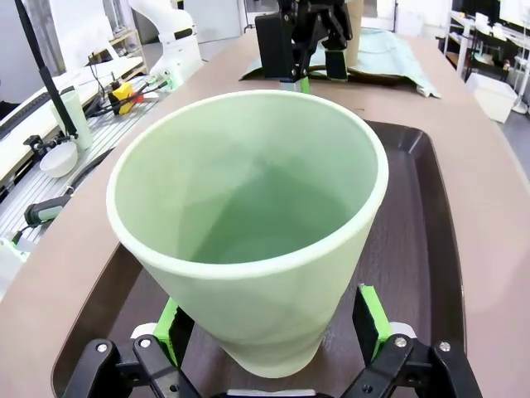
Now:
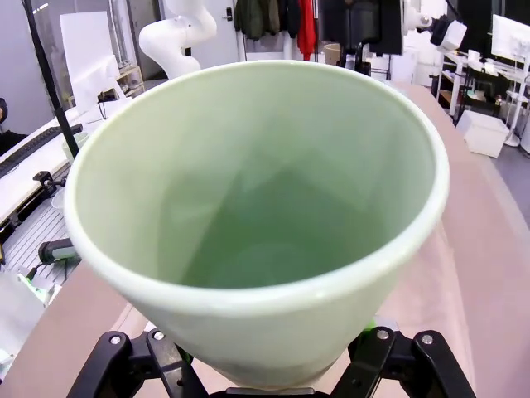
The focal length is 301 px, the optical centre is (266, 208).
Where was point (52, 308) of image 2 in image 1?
[25, 268]
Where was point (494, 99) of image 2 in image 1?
[502, 64]
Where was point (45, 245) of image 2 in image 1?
[32, 207]
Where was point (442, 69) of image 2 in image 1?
[449, 31]
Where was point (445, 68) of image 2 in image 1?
[451, 30]
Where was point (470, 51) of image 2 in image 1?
[478, 14]
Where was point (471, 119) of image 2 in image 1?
[478, 82]
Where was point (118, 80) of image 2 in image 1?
[115, 44]
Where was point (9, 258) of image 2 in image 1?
[0, 224]
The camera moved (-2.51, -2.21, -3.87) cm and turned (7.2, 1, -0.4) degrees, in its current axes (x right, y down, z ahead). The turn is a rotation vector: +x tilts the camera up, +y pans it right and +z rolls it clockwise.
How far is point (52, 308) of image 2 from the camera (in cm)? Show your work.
Same point in image 1: (25, 268)
Lens distortion: too large to triangulate
Depth ≈ 29.3 cm
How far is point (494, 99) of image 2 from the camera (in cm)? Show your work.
Same point in image 1: (502, 64)
Lens distortion: too large to triangulate
Depth ≈ 205.3 cm
